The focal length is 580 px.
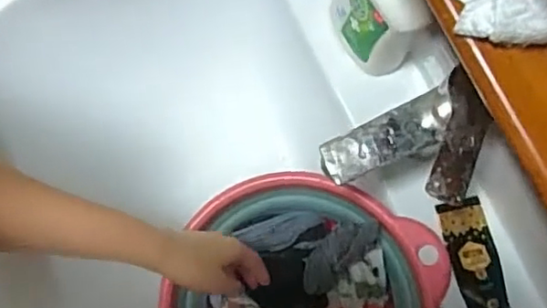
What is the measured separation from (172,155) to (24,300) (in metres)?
0.29

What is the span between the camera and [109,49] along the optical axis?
713 millimetres

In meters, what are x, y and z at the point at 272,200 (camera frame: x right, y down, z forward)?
(-0.001, 0.051, 0.637)

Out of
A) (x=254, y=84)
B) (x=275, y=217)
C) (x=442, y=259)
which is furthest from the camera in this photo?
(x=254, y=84)

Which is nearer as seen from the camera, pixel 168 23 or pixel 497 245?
pixel 497 245

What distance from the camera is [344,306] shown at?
641 mm

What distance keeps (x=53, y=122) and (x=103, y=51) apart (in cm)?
11.5

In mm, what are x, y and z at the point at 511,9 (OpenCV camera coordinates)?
(123, -75, 300)

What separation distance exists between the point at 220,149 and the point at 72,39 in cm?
24.3

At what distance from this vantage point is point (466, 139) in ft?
1.44

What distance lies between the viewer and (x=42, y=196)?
0.42m

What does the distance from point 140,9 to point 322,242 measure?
35.0 centimetres

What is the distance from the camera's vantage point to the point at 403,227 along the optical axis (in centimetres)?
58.2

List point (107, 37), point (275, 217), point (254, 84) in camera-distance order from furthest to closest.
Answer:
point (254, 84), point (107, 37), point (275, 217)

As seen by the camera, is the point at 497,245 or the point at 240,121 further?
the point at 240,121

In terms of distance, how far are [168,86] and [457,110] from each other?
1.377 ft

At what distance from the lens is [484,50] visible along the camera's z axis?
1.070ft

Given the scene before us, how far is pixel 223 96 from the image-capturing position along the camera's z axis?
0.78 m

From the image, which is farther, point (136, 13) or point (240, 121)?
point (240, 121)

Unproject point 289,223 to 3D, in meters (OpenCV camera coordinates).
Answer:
(0.017, 0.076, 0.640)

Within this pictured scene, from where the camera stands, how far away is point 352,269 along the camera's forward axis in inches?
24.32

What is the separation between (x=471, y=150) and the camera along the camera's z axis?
1.437ft

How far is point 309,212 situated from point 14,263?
30.5 cm
